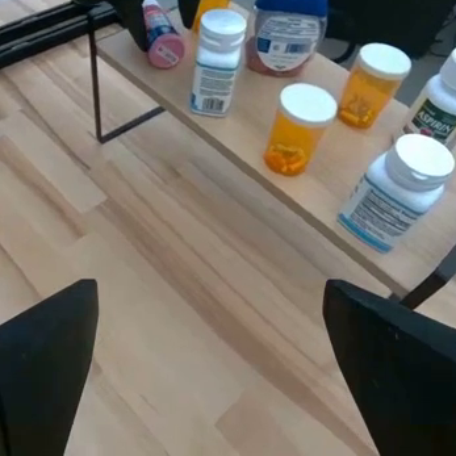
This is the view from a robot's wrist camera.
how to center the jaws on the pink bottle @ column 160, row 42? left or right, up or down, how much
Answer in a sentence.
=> Pointing the fingers straight at the pink bottle @ column 160, row 42 calls for a shift of 3 cm to the left and 7 cm up.
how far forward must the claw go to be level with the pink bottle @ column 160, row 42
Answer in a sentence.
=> The approach-axis offset between the TCP and the pink bottle @ column 160, row 42 is 36 cm.
